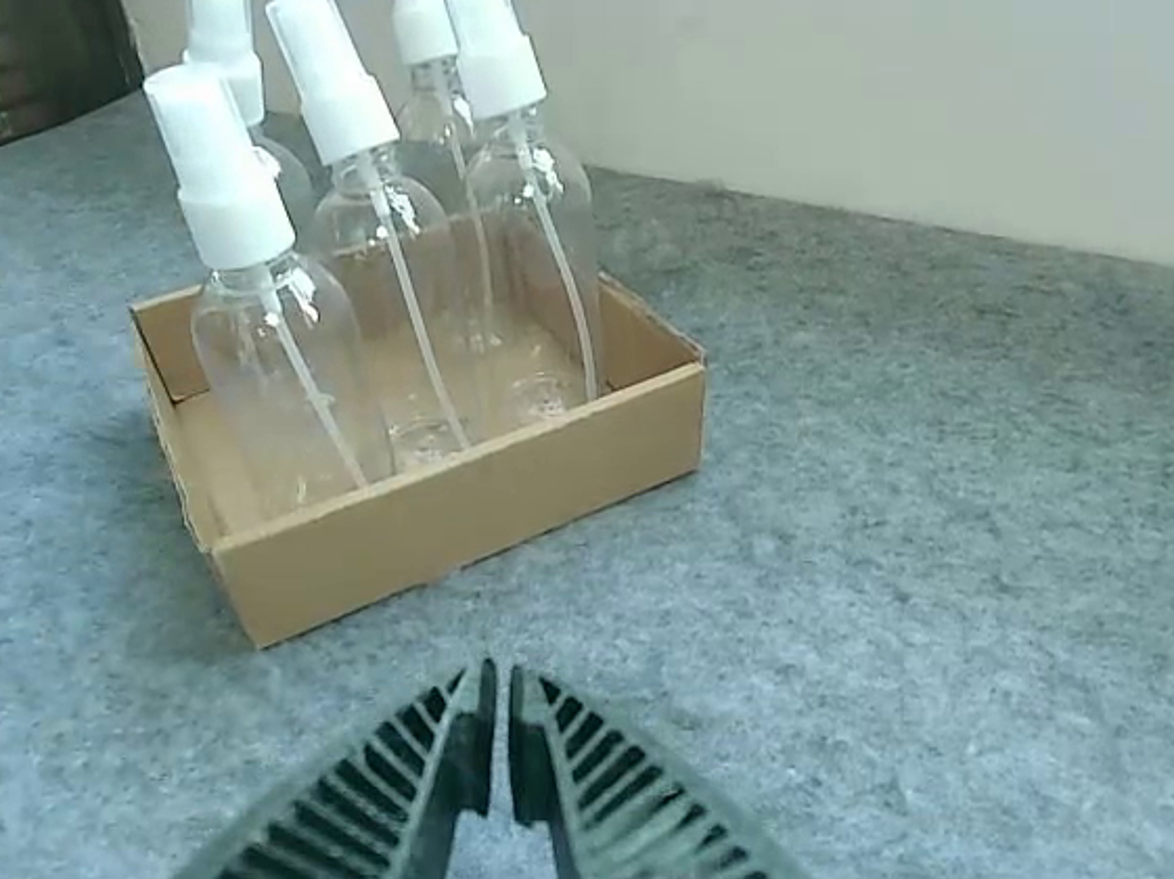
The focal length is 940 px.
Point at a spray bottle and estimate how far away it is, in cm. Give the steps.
Pixel: (528, 187)
Opposite edges: (483, 212), (591, 197)
Span in pixels = √((591 - 483)² + (212 - 197)²) = 109 px
Real span ≈ 3.3 cm
Depth = focal length × real span / span in pixels = 940 × 3.3 / 109 = 28.5 cm
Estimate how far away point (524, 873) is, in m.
0.212
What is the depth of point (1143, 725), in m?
0.228
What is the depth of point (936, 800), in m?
0.218
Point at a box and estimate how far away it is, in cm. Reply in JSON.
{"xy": [319, 564], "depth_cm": 25.8}
